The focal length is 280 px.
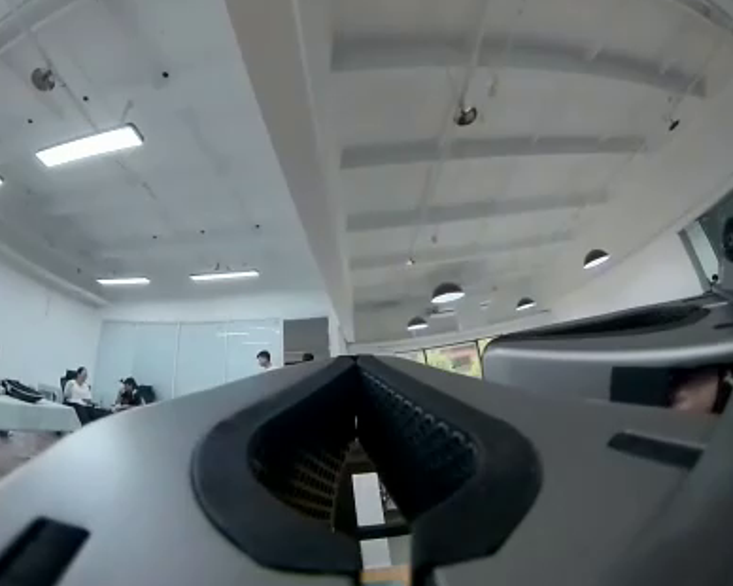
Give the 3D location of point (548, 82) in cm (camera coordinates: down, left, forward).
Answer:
(-238.5, -227.1, 248.6)

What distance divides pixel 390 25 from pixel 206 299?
593.9 centimetres

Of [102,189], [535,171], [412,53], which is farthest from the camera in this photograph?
[535,171]

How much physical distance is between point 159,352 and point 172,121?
4.859 meters

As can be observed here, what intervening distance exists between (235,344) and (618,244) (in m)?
8.758

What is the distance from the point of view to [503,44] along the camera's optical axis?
6.473ft

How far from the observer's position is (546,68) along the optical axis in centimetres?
204.5

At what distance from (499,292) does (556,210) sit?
3.599m

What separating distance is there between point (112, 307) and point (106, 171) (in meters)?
4.105

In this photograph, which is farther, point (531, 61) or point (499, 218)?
point (499, 218)

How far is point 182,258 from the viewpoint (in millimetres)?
5276

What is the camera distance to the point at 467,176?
161.11 inches

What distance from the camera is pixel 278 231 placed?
4976mm

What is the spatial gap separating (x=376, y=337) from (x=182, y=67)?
24.793 feet

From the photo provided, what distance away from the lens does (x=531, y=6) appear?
156.2 cm

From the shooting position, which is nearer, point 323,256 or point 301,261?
point 323,256

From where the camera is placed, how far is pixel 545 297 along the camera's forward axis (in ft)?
27.649

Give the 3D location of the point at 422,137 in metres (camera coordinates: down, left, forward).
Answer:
(-1.972, -0.745, 3.256)

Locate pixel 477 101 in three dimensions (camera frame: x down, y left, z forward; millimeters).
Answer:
(-2122, -1312, 2655)

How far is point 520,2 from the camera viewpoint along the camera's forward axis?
5.040 feet

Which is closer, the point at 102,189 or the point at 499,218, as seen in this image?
the point at 102,189

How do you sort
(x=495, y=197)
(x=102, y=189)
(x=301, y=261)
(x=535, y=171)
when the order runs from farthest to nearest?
(x=301, y=261), (x=495, y=197), (x=535, y=171), (x=102, y=189)

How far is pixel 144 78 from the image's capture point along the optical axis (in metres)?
1.760
